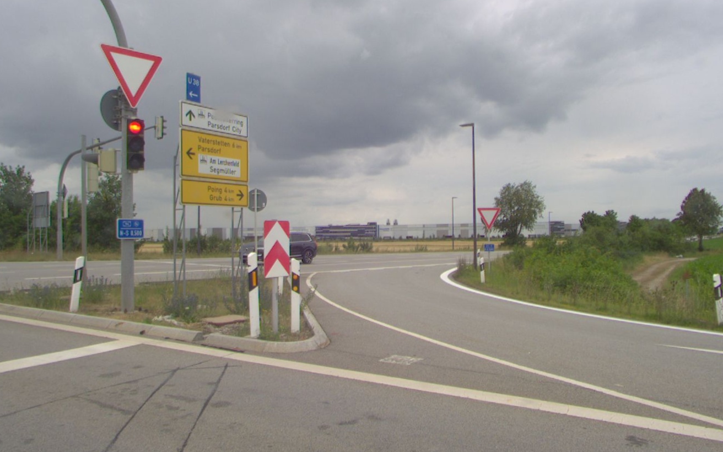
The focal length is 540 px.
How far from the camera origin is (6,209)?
39.3 meters

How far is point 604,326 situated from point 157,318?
26.0ft

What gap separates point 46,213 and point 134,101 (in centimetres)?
2644

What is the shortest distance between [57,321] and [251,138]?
6.58 m

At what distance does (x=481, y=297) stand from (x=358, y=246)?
150ft

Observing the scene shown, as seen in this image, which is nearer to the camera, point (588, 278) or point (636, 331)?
point (636, 331)

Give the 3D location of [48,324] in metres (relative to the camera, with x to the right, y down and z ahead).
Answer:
(-4.99, 1.52, 8.57)

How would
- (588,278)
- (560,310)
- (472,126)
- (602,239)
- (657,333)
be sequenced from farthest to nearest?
(602,239) → (472,126) → (588,278) → (560,310) → (657,333)

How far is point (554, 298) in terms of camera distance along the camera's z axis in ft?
49.7

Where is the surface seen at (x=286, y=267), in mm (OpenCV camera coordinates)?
(-1062, 561, 7698)

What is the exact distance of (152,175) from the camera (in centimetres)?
1218

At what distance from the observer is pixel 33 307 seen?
9.82 m

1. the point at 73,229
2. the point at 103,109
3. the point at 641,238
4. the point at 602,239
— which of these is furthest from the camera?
the point at 641,238

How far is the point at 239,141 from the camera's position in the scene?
13651 millimetres

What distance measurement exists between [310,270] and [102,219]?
22153 mm

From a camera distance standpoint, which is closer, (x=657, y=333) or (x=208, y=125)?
(x=657, y=333)

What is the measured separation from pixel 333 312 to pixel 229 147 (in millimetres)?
5344

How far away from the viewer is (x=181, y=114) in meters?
12.0

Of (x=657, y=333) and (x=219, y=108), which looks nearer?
(x=657, y=333)

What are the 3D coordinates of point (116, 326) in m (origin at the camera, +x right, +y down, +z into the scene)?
(-3.79, 1.49, 8.33)

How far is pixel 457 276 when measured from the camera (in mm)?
23529

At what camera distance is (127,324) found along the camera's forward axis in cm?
820

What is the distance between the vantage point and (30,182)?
42078 mm
